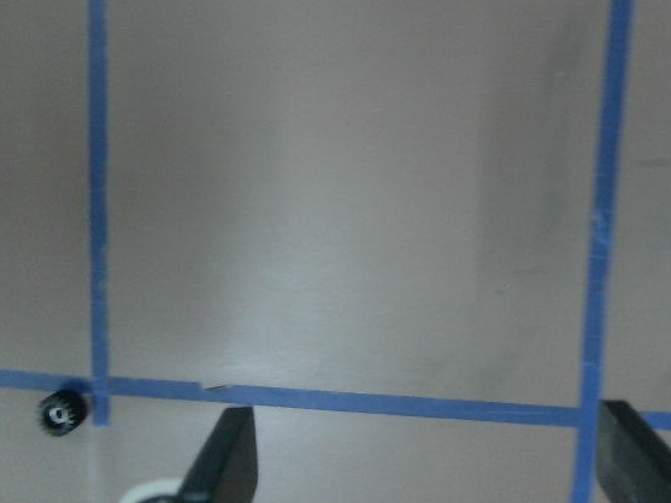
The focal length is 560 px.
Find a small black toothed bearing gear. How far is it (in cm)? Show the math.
Location: (63, 409)
Endpoints: (41, 426), (82, 398)
Apparent size = √((82 − 41)² + (426 − 398)²) = 50 px
True size ≈ 2.4 cm
Depth = focal length × true size / apparent size = 560 × 2.4 / 50 = 26.9 cm
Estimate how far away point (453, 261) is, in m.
0.266
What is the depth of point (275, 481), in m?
0.288
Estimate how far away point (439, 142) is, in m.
0.261
